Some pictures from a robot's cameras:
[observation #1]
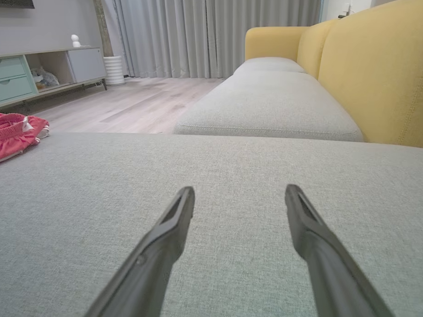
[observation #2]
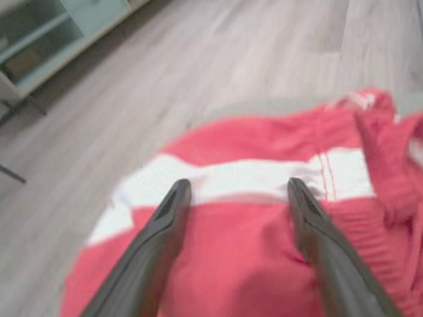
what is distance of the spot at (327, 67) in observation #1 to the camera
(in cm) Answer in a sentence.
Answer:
The depth is 122.9 centimeters.
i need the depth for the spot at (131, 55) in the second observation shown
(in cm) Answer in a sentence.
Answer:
Its depth is about 167.9 centimeters.
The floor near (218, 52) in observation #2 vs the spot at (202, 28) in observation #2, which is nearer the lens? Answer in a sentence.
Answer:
The floor near (218, 52) in observation #2 sits closer.
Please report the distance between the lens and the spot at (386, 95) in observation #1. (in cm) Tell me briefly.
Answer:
56.3 centimeters.
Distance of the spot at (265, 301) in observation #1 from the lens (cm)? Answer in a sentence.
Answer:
The spot at (265, 301) in observation #1 sits about 15.7 centimeters away.
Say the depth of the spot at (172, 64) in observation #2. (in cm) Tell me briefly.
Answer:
Estimated at 136.9 centimeters.
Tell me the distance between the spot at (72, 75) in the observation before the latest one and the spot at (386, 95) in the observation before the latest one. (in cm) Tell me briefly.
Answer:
Estimated: 286.1 centimeters.
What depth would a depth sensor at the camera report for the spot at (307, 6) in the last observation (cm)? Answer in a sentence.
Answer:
It's roughly 130.5 centimeters from the lens.
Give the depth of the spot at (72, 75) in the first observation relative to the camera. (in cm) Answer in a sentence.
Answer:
Its depth is about 256.5 centimeters.
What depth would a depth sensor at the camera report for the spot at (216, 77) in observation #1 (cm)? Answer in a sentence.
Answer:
It's roughly 374.3 centimeters from the lens.
